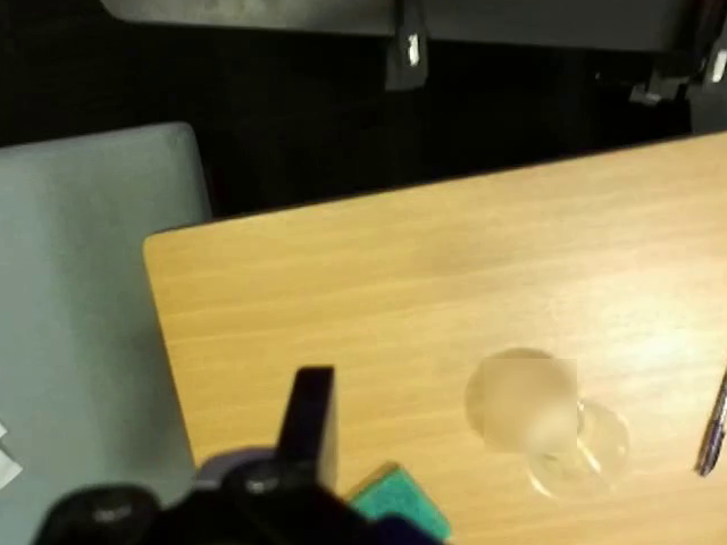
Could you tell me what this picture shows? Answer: It is a view from above of a light wood-coloured tabletop with a clear round object, a pen at the right edge and a green item near the bottom, with dark gripper parts in the foreground and grey surfaces around it.
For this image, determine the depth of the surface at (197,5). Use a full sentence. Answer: From the lens, the surface at (197,5) is about 0.540 m away.
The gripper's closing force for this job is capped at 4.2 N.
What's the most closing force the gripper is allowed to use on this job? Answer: 4.2 N
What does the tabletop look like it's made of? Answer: It looks like wood or a wood-grain laminate.
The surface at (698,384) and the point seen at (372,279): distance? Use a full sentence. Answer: The direct distance between the surface at (698,384) and the point seen at (372,279) works out to 0.324 m.
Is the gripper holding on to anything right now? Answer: It doesn't clearly appear to be holding anything, though the dark gripper parts are blurry.
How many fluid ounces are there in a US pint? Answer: 16 fluid ounces
